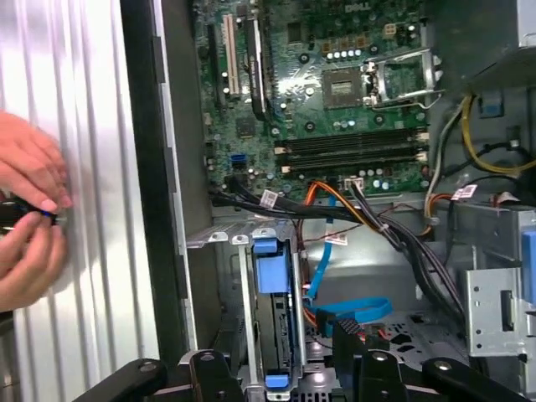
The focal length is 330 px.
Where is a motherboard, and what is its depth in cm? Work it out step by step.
Pixel: (313, 84)
Opposite edges: (202, 100), (418, 100)
Size in the image = 418 − 202 = 216 px
Physical size ≈ 23.5 cm
Distance from the camera = focal length × physical size / size in the image = 330 × 23.5 / 216 = 35.9 cm
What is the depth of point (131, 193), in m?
0.415
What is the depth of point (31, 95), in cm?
42.5
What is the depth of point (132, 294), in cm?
42.3
